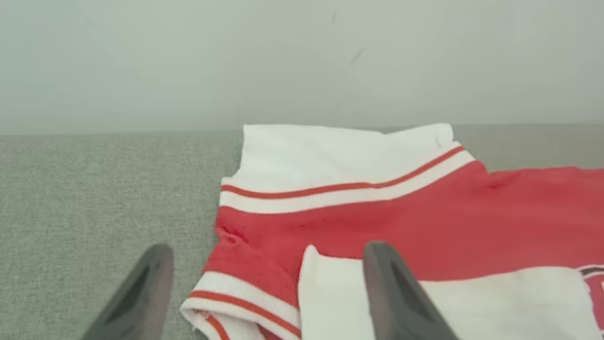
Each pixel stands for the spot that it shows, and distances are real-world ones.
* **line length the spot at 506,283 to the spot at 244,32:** 333mm
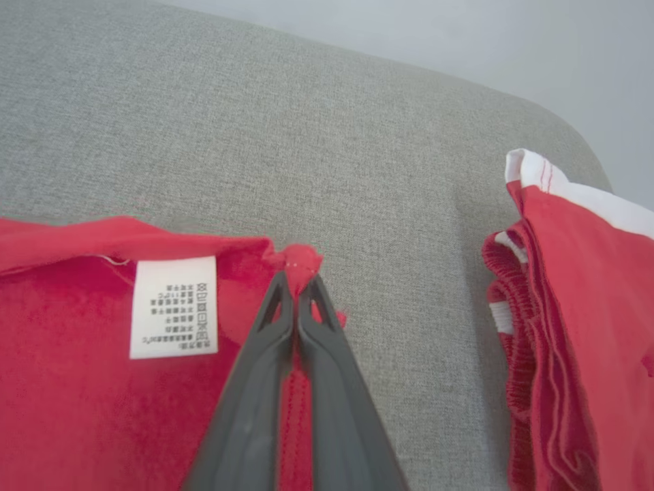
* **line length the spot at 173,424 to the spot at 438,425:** 111mm
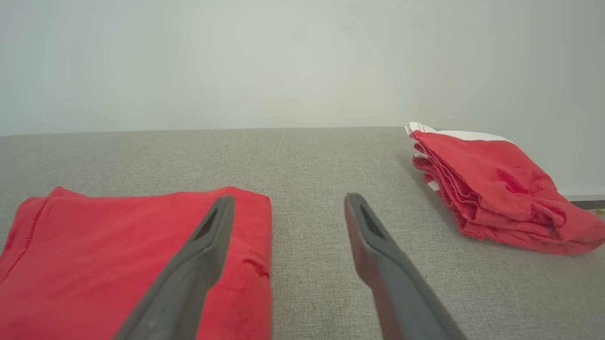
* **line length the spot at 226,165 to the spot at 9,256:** 213mm
